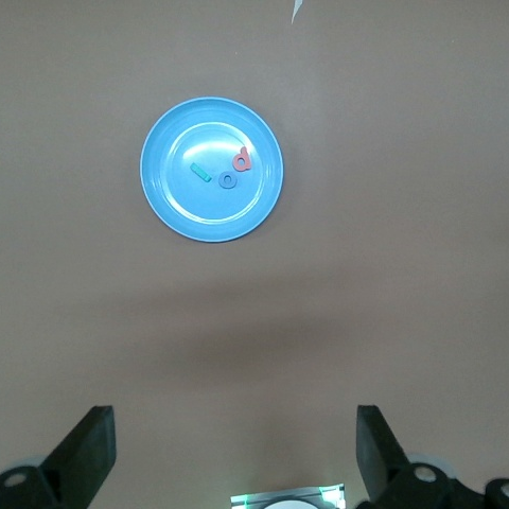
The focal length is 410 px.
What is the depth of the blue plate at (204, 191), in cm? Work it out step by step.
Real span ~ 19.8 cm
Edges: (212, 98), (212, 241)
Span in the image = 241 - 98 = 143 px
Distance = focal length * real span / span in the image = 410 * 19.8 / 143 = 56.8 cm
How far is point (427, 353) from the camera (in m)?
0.67
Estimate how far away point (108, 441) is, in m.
0.14
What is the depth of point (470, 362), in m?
0.68
